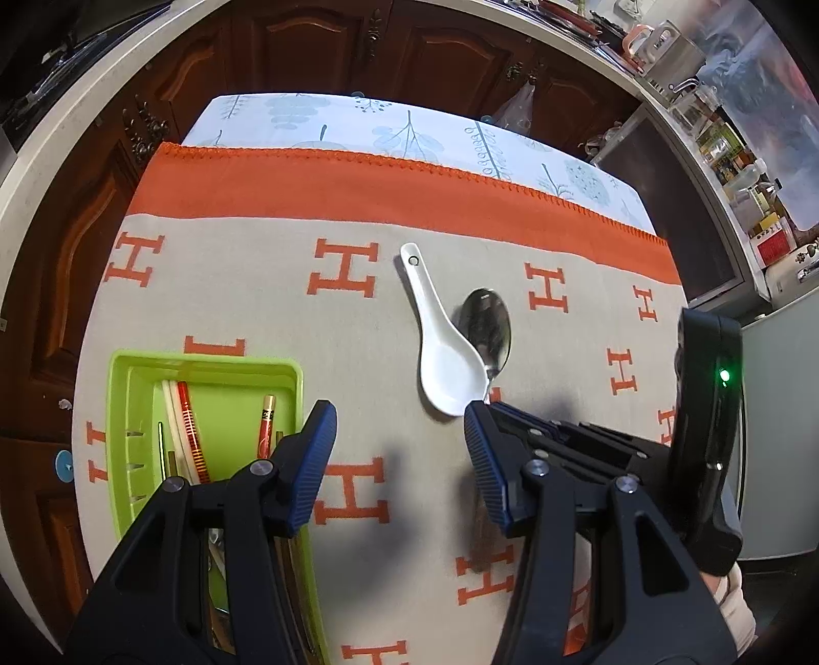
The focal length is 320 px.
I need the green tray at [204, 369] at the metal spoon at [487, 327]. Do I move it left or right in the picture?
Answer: Right.
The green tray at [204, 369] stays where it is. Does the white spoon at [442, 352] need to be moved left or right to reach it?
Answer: Left.
